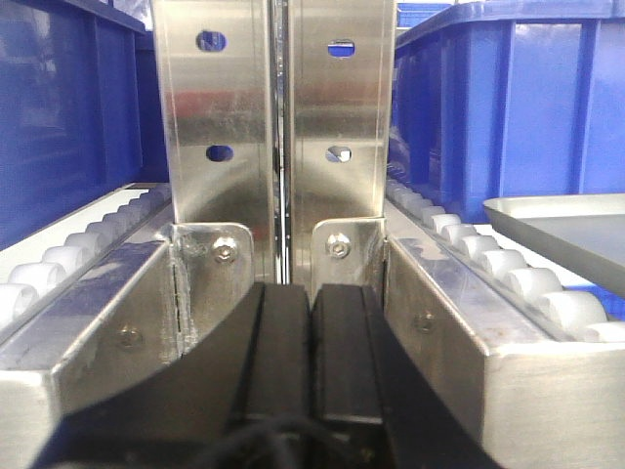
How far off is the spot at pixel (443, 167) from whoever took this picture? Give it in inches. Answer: about 16.1 in
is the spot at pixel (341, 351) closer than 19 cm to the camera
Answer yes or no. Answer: yes
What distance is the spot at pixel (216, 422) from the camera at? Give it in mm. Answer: about 67 mm
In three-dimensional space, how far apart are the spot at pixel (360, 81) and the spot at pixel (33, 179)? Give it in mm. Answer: about 260 mm
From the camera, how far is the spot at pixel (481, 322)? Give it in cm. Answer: about 15.1 cm
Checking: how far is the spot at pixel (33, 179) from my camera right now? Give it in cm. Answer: about 35.6 cm
